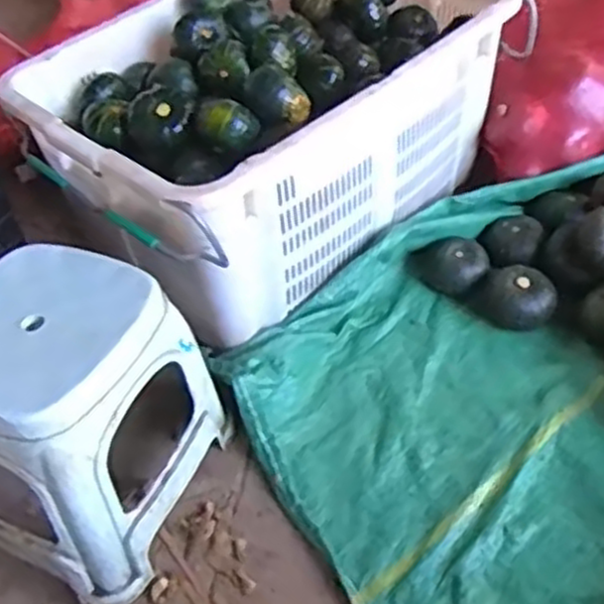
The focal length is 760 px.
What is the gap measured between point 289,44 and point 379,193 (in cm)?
24.7

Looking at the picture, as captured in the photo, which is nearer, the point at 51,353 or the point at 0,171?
the point at 51,353

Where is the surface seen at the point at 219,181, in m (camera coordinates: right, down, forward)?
(-0.091, -0.133, 0.829)

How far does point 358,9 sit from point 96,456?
2.517ft

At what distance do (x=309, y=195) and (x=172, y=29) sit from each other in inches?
16.11

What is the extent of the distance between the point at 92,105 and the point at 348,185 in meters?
0.379

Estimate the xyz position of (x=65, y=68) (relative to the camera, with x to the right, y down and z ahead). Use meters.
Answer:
(-0.344, -0.340, 1.084)

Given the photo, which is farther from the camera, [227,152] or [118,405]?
[227,152]

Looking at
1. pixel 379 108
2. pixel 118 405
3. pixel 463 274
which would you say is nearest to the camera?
pixel 118 405

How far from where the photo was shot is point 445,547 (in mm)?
880

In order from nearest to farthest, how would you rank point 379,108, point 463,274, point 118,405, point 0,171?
point 118,405 → point 379,108 → point 463,274 → point 0,171

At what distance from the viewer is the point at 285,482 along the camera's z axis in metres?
0.936

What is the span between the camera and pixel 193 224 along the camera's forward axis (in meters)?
0.848

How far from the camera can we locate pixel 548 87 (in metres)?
1.177

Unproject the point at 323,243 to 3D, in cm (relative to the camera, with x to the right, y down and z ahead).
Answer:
(3.0, -8.0, 103.2)

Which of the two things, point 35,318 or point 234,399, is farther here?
point 234,399

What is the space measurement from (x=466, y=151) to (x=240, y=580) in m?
0.744

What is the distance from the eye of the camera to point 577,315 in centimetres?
104.4

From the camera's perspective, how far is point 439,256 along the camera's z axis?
1.119 meters

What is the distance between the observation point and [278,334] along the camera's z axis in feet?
3.384

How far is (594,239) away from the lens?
1.036m

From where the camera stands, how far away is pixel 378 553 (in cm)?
88.4

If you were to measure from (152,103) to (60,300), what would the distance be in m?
0.323
